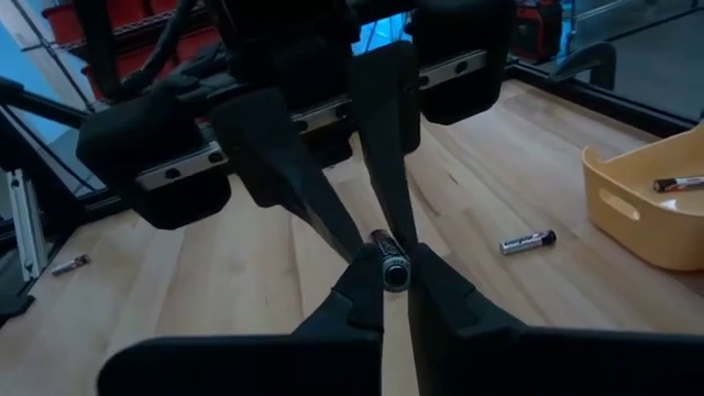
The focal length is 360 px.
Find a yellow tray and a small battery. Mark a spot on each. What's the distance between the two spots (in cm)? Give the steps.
Yellow tray: at (651, 220), depth ≈ 22.0 cm
Small battery: at (543, 238), depth ≈ 28.5 cm
Offset in the image plane ≈ 3.7 cm
Depth offset = 28.5 − 22.0 = 6.5 cm
Distance = √(offset in the image plane² + depth offset²) = √(3.7² + 6.5²) = 7.5 cm
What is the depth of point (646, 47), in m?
2.55
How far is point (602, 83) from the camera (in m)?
0.49
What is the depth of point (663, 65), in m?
2.28
